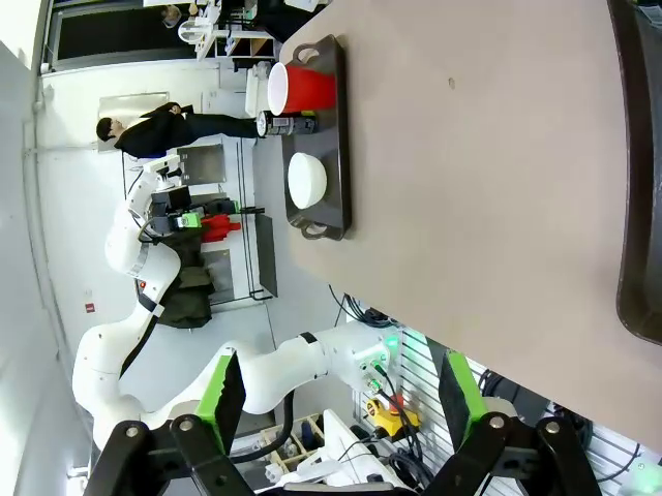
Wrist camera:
1. Is the spot at pixel (417, 69) or is the spot at pixel (110, 281) the farther one from the camera?
The more distant is the spot at pixel (110, 281).
2. How much more depth does the spot at pixel (114, 63) have than the spot at pixel (656, 298) in metres?
Around 2.927 meters deeper.
3. What's the depth to the spot at pixel (52, 315) in metres?
About 3.191 meters from the camera.
4. Which is nearest the camera out of the spot at pixel (534, 69) and the spot at pixel (637, 189)?
the spot at pixel (637, 189)
5. How long would a straight line from the spot at pixel (114, 63) to the spot at pixel (52, 315) be in metres?
approx 2.774 meters
6. If you stretched a string from the spot at pixel (534, 69) straight to the spot at pixel (656, 298), how long would it be in metres?
I get 0.251 meters.
